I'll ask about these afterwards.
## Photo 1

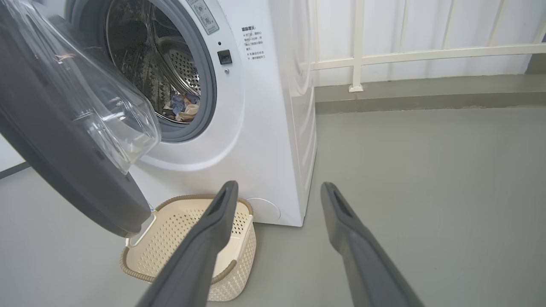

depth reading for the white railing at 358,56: 97 cm
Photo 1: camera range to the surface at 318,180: 67 cm
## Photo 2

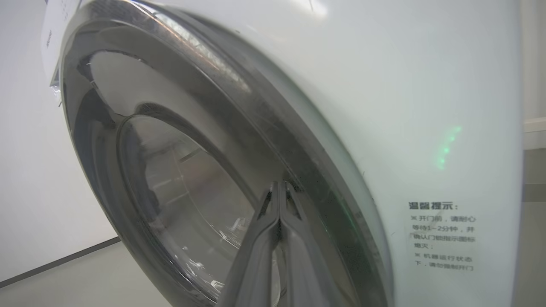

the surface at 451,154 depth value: 8 cm
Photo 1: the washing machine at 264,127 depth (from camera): 39 cm
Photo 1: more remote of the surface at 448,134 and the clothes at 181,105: the surface at 448,134
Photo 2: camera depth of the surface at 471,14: 6 cm
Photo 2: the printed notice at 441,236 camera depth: 9 cm
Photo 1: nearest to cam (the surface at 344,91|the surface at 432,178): the surface at 432,178
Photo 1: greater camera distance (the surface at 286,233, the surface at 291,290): the surface at 286,233
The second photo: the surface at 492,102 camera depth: 7 cm
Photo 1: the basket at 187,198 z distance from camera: 55 cm
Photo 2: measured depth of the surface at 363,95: 9 cm
